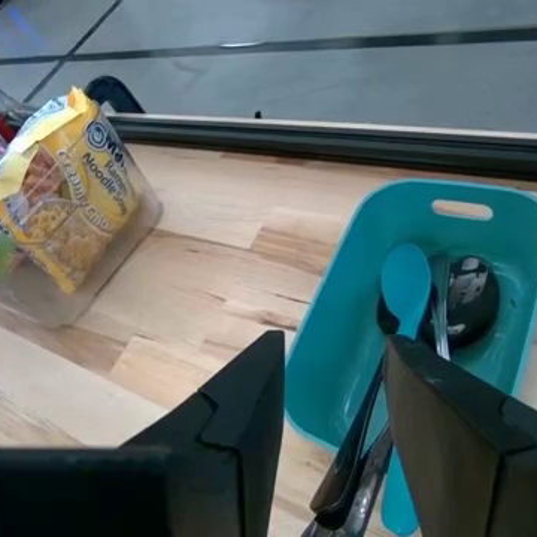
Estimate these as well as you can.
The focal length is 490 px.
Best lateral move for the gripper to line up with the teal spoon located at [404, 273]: right.
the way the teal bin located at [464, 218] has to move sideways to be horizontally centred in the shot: left.
